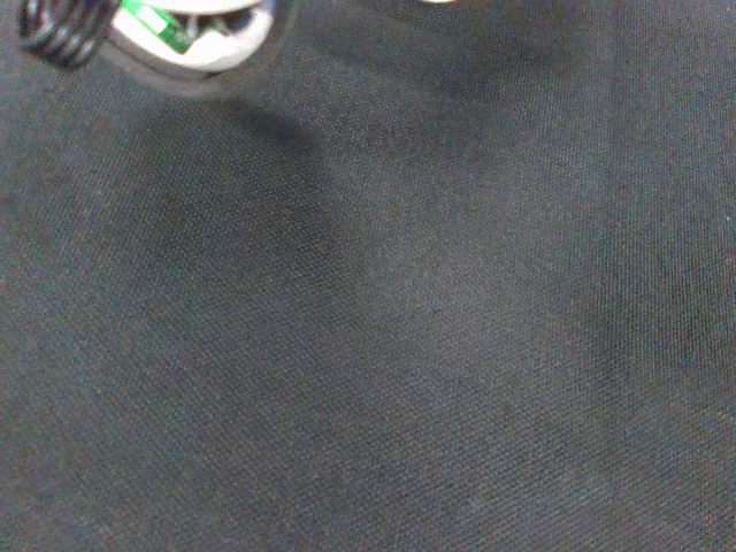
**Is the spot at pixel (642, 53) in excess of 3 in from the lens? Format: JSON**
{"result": true}

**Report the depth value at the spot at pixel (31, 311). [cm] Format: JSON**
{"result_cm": 10.9}

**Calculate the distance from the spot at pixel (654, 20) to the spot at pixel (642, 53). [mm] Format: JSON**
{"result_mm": 12}

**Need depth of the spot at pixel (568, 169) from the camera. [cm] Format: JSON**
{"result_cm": 14.1}

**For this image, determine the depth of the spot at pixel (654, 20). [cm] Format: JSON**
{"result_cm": 16.4}

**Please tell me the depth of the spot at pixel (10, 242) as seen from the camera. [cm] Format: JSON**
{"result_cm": 11.3}

